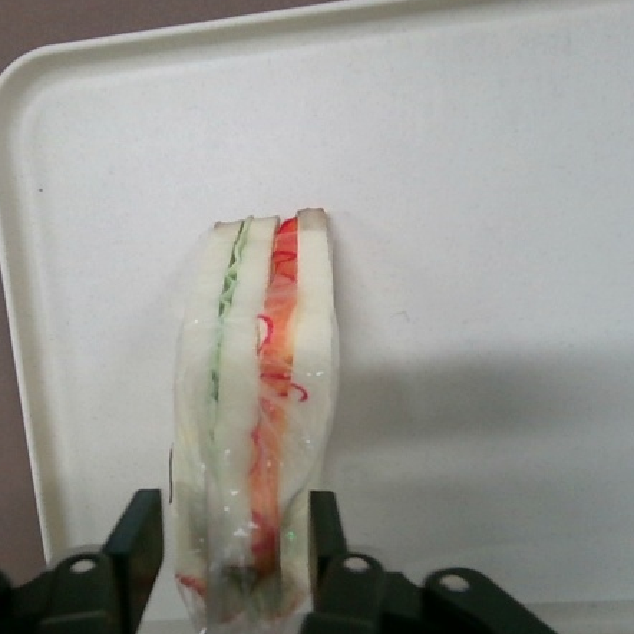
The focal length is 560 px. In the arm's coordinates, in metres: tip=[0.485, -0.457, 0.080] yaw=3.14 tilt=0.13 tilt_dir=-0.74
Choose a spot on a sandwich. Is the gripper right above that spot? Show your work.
Sandwich: at (254, 403)
Going straight down, the gripper lands at: (238, 516)
Gap right in the picture ≈ 0.005 m
Gap up in the picture ≈ 0.033 m
Picture right, in the arm's axes = (cos(yaw), sin(yaw)) = (cos(3.14), sin(3.14)) = (-1.000, 0.002)
Picture up, in the arm's axes = (-sin(yaw), cos(yaw)) = (-0.002, -1.000)
Move = gap right × picture right + gap up × picture up = 0.005 × (-1.000, 0.002) + 0.033 × (-0.002, -1.000) = (-0.005, -0.033) m
New position = tip + move = (0.485, -0.457) + (-0.005, -0.033) = (0.480, -0.490) m
Distance to move = √((-0.005)² + (-0.033)²) = 0.033 m
Lined up (within 0.02 m)? 0.033 ≥ 0.02, so no
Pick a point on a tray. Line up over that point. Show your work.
Tray: at (534, 202)
Going straight down, the gripper lands at: (238, 516)
Gap right in the picture ≈ 0.108 m
Gap up in the picture ≈ 0.100 m
Picture right, in the arm's axes = (cos(yaw), sin(yaw)) = (cos(3.14), sin(3.14)) = (-1.000, 0.002)
Picture up, in the arm's axes = (-sin(yaw), cos(yaw)) = (-0.002, -1.000)
Move = gap right × picture right + gap up × picture up = 0.108 × (-1.000, 0.002) + 0.100 × (-0.002, -1.000) = (-0.108, -0.100) m
New position = tip + move = (0.485, -0.457) + (-0.108, -0.100) = (0.377, -0.557) m
Distance to move = √((-0.108)² + (-0.100)²) = 0.147 m
Lined up before the move (within 0.02 m)? 0.147 ≥ 0.02, so no
